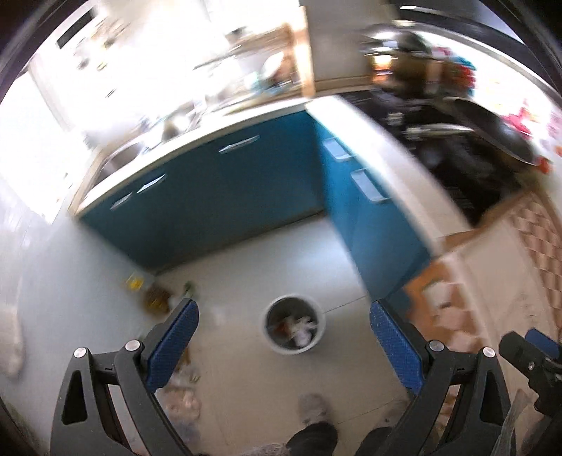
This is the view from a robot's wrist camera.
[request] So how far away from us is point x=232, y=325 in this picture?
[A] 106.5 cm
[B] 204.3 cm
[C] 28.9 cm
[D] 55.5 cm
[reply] [A] 106.5 cm
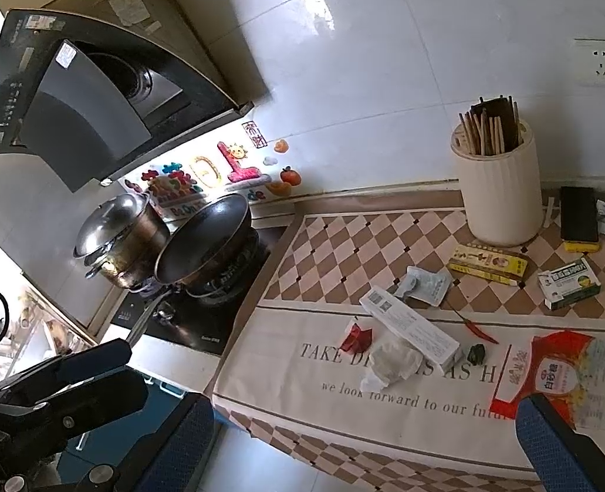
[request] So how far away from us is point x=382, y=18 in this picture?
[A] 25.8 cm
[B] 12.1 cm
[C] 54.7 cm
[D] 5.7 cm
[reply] [C] 54.7 cm
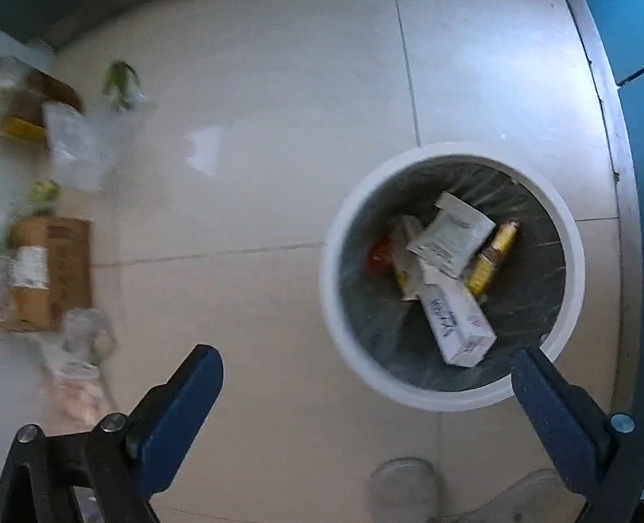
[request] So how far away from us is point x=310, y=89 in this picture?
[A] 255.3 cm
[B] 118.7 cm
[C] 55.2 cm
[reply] [C] 55.2 cm
